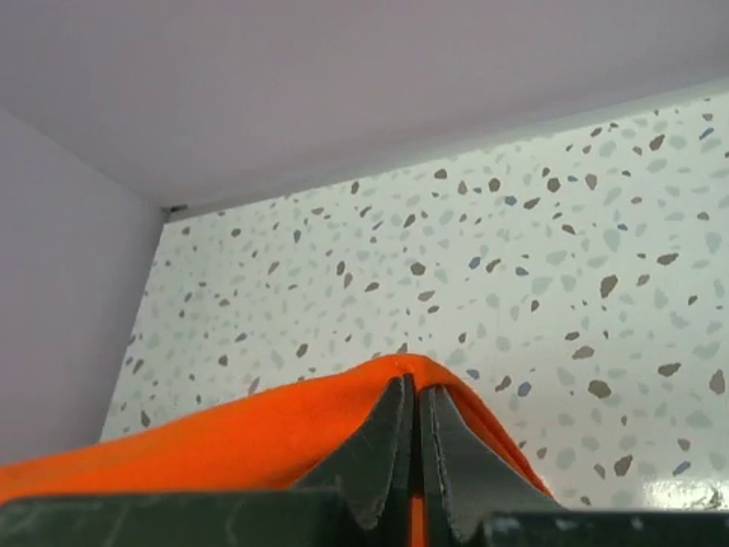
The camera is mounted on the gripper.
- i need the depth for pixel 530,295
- Roughly 589 millimetres.
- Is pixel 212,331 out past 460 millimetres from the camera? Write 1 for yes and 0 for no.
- 1
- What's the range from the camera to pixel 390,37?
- 622 millimetres, roughly.
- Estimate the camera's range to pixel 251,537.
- Pixel 251,537 sits about 32 millimetres away.
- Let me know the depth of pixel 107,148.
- Pixel 107,148 sits about 899 millimetres away.
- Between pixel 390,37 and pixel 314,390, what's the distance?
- About 519 millimetres, straight-line.
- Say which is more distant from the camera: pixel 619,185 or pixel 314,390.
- Pixel 619,185 lies farther out.
